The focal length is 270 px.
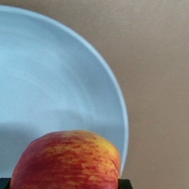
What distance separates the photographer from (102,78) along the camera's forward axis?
0.643ft

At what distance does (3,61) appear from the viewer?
0.172 m

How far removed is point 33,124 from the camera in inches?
7.64

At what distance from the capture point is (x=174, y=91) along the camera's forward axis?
26.5 centimetres

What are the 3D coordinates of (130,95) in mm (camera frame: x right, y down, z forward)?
(32, 1, 240)

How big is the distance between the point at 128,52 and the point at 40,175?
0.137 m

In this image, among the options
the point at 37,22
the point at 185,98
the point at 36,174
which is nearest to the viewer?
the point at 36,174

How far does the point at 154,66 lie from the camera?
0.806 ft

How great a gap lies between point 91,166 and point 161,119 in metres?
0.152

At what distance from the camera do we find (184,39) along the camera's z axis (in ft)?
0.838

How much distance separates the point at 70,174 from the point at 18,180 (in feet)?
0.092

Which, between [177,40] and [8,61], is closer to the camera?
[8,61]

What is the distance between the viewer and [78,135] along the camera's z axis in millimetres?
148

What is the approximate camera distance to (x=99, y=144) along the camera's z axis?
0.475 ft

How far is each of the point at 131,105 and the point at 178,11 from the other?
0.312 ft

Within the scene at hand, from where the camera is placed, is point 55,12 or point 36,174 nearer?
point 36,174

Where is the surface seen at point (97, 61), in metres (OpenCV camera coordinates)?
(0.002, -0.023, 0.185)

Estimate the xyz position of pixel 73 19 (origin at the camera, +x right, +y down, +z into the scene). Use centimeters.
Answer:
(-1.6, -5.5, 19.6)

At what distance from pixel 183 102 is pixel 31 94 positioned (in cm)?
16.2

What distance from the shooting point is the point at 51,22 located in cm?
16.1

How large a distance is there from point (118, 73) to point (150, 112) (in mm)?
57

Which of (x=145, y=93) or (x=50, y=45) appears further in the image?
(x=145, y=93)

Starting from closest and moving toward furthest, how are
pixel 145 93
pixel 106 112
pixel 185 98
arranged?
1. pixel 106 112
2. pixel 145 93
3. pixel 185 98
